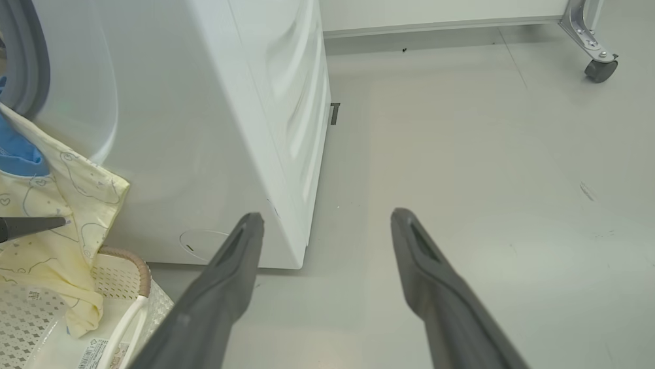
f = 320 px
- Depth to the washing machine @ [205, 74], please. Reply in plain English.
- It's about 23.3 cm away.
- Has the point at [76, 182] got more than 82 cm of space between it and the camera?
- Nope.
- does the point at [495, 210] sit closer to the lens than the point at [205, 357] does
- Nope.
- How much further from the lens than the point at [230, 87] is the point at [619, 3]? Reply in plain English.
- About 66.8 cm.
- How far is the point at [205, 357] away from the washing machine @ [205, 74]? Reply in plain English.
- My estimate is 21.4 cm.
